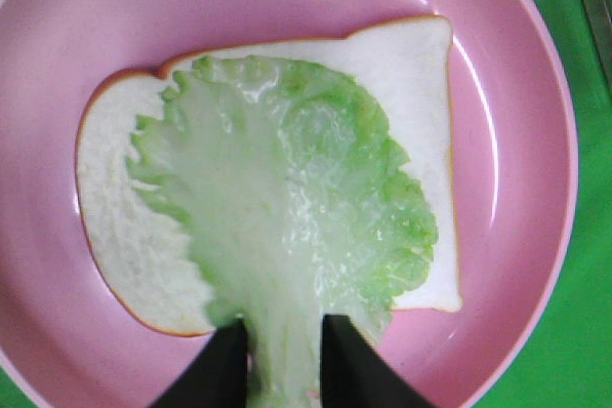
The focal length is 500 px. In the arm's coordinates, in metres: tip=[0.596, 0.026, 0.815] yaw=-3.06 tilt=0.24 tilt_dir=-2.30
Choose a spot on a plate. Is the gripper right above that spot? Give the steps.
Plate: at (39, 52)
Going straight down, the gripper lands at: (244, 263)
Gap right in the image ~ -0.065 m
Gap up in the image ~ 0.074 m
Image right, in the arm's axes = (cos(yaw), sin(yaw)) = (cos(-3.06), sin(-3.06)) = (-0.997, -0.082)
Image up, in the arm's axes = (-sin(yaw), cos(yaw)) = (0.082, -0.997)
Move = gap right * image right + gap up * image up = -0.065 * (-0.997, -0.082) + 0.074 * (0.082, -0.997) = (0.071, -0.068) m
Target = tip + move = (0.596, 0.026) + (0.071, -0.068) = (0.667, -0.042) m
Distance to move = sqrt(0.071**2 + (-0.068)**2) = 0.098 m
Lined up (within 0.02 m)? 0.098 >= 0.02, so no
